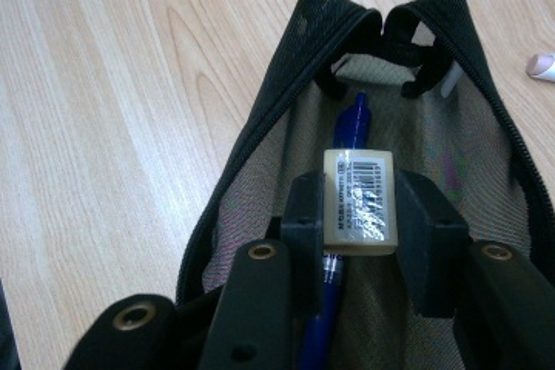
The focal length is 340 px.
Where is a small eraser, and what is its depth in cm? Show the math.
Location: (359, 178)
Edge pixels: (360, 150), (360, 255)
Size in pixels = 255 - 150 = 105 px
Actual size ≈ 3.4 cm
Distance = focal length × actual size / size in pixels = 340 × 3.4 / 105 = 11.0 cm
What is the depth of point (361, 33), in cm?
14.3
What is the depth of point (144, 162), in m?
0.173
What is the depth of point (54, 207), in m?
0.168
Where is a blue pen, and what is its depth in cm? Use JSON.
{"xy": [352, 125], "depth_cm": 16.4}
